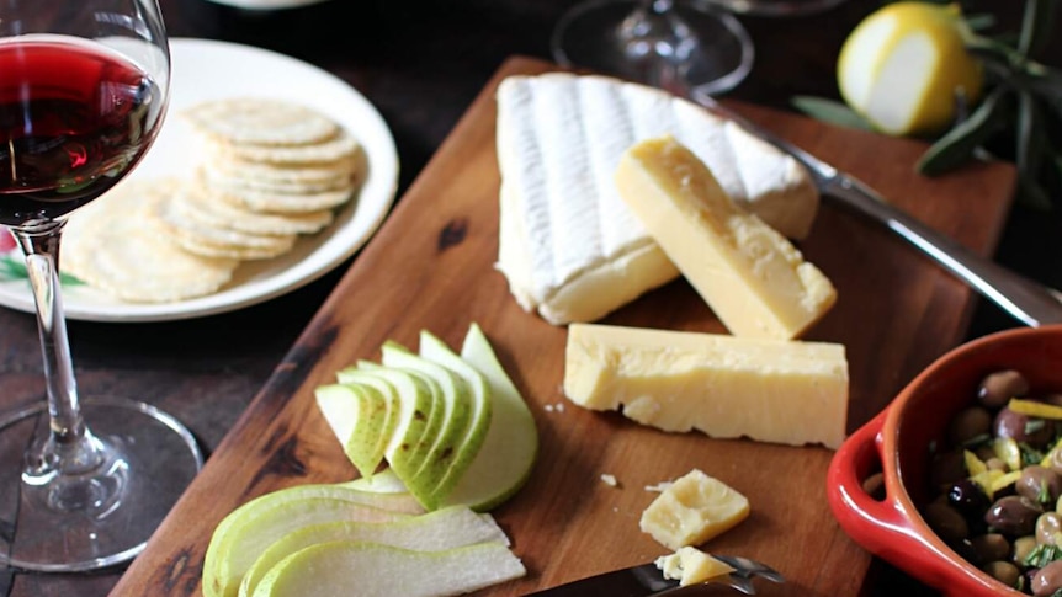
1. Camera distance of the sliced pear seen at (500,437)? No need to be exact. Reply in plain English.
Looks like 631 millimeters.
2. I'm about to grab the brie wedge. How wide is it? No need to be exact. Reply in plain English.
I'd say 107 millimeters.
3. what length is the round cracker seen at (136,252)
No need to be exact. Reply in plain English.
It comes to about 60 millimeters.
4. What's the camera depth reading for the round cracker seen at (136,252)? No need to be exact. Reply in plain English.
Around 718 millimeters.
